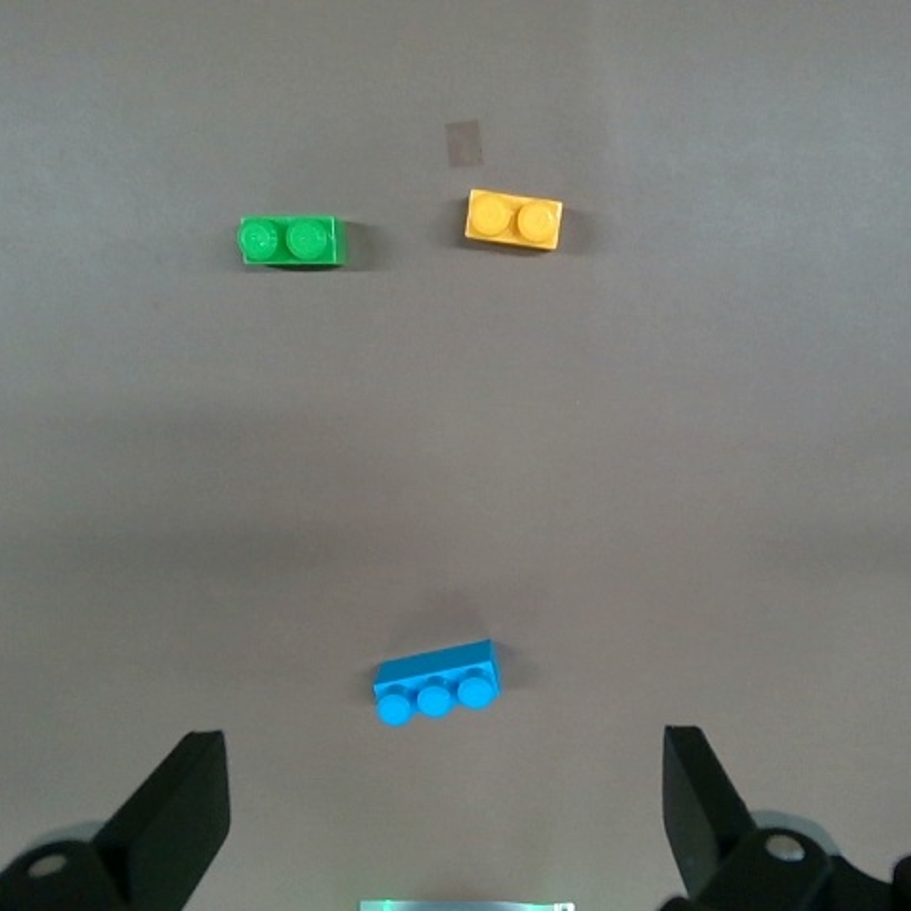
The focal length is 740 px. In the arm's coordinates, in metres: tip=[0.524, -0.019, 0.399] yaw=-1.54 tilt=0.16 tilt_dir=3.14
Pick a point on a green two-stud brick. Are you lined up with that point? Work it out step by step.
Green two-stud brick: pixel (302, 241)
Going straight down, the gripper lands at: (484, 414)
Error right in the image ≈ -0.114 m
Error up in the image ≈ 0.126 m
Image right, in the arm's axes = (cos(yaw), sin(yaw)) = (cos(-1.54), sin(-1.54)) = (0.031, -1.000)
Image up, in the arm's axes = (-sin(yaw), cos(yaw)) = (1.000, 0.031)
Move = error right × image right + error up × image up = -0.114 × (0.031, -1.000) + 0.126 × (1.000, 0.031) = (0.122, 0.118) m
New position = tip + move = (0.524, -0.019) + (0.122, 0.118) = (0.646, 0.099) m
Length of the move = √(0.122² + 0.118²) = 0.170 m
Lined up (within 0.02 m)? 0.170 ≥ 0.02, so no
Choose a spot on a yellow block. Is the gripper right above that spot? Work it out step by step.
Yellow block: pixel (500, 217)
Going straight down, the gripper lands at: (484, 414)
Error right in the image ≈ 0.014 m
Error up in the image ≈ 0.140 m
Image right, in the arm's axes = (cos(yaw), sin(yaw)) = (cos(-1.54), sin(-1.54)) = (0.031, -1.000)
Image up, in the arm's axes = (-sin(yaw), cos(yaw)) = (1.000, 0.031)
Move = error right × image right + error up × image up = 0.014 × (0.031, -1.000) + 0.140 × (1.000, 0.031) = (0.140, -0.010) m
New position = tip + move = (0.524, -0.019) + (0.140, -0.010) = (0.664, -0.029) m
Length of the move = √(0.140² + (-0.010)²) = 0.140 m
Lined up (within 0.02 m)? 0.140 ≥ 0.02, so no
